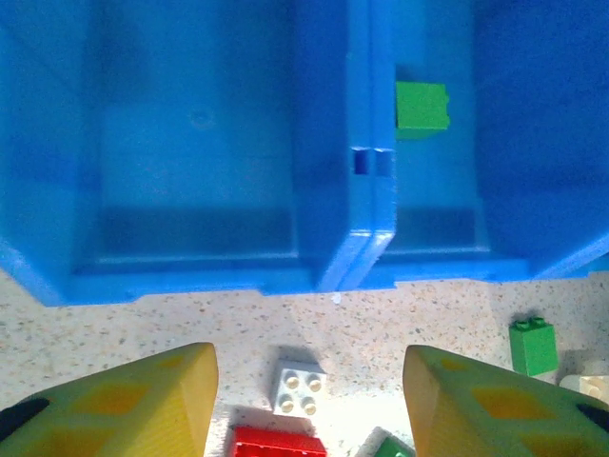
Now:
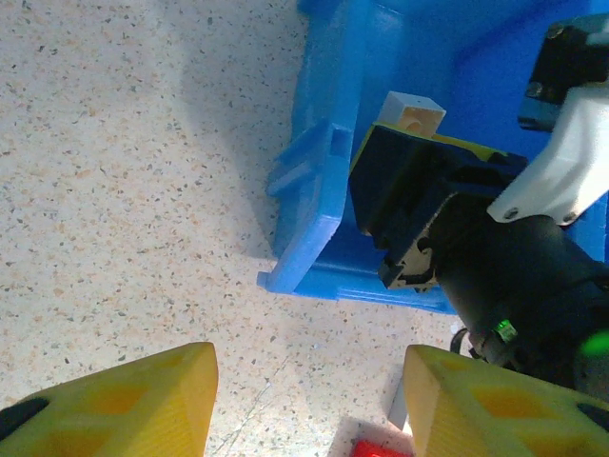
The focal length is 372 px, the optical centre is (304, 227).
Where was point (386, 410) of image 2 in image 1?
[266, 393]
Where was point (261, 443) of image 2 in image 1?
hidden
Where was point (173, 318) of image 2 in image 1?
[7, 338]
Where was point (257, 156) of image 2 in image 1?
hidden
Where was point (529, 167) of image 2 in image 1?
moved
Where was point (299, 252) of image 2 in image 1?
[15, 273]
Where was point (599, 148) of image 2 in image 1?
moved
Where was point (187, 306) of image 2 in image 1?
[20, 324]
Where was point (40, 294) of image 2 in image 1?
out of view
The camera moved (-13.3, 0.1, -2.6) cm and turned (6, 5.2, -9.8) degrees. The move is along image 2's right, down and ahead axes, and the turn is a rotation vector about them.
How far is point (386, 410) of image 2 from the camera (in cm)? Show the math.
Same point in image 1: (266, 393)
Lens distortion: small
Without the rotation = (266, 393) rotated by (-6, -5.2, 9.8) degrees = (195, 433)
Shift in x = 195 - 386 = -191 px
Pixels from centre = 195 - 304 = -109 px
Depth = (focal length · move right - pixels from centre · move ahead) / shift = (372 · (-13.3) - (-109) · (-2.6)) / (-191) = (-4947.6 - 283.4) / (-191) = -5231 / (-191) = 27.4 cm
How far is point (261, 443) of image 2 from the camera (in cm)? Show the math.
Same point in image 1: hidden, so can't triangulate
Estimated depth ≈ 24.1 cm
